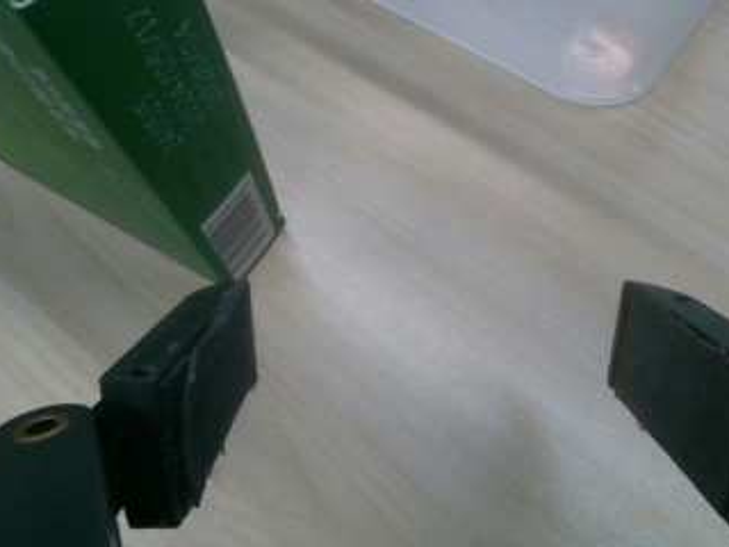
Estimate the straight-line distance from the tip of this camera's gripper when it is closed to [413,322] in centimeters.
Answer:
3.1

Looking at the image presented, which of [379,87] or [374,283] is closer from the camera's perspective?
[374,283]

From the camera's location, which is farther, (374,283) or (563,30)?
(563,30)

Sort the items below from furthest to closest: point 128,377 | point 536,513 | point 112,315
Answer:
point 112,315 → point 536,513 → point 128,377

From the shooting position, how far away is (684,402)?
7.5 cm

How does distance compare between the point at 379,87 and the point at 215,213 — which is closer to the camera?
the point at 215,213

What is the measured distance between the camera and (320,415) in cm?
13.1

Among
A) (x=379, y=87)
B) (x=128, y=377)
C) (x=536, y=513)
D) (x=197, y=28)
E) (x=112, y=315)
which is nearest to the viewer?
(x=128, y=377)

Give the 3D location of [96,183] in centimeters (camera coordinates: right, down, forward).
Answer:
(-6.5, -2.2, 12.4)

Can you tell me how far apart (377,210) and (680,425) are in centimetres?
10.4

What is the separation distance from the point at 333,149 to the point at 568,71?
0.093 meters

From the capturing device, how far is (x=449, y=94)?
17.9 centimetres

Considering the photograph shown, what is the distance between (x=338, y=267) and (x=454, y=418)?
0.055 metres

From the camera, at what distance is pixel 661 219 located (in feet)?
0.502

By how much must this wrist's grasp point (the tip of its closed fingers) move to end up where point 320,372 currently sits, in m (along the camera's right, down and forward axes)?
(-0.026, 0.021, 0.024)

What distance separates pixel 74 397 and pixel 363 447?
7.9 centimetres

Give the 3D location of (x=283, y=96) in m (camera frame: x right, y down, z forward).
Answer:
(-0.029, -0.064, 0.181)

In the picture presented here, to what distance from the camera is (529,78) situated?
0.593ft

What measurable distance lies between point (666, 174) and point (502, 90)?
0.064 metres

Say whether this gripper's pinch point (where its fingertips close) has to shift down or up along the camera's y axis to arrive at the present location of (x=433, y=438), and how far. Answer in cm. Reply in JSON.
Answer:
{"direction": "down", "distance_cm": 3.6}

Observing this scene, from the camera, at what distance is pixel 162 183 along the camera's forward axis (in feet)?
0.343

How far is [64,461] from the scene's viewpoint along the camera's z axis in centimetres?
5.6

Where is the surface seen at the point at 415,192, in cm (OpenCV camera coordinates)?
(1.7, -2.6, 16.1)

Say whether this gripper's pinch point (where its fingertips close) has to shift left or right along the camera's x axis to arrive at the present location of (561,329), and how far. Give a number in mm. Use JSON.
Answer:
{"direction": "right", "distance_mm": 43}

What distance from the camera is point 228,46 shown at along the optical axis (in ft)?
0.636

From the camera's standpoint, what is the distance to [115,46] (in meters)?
0.081
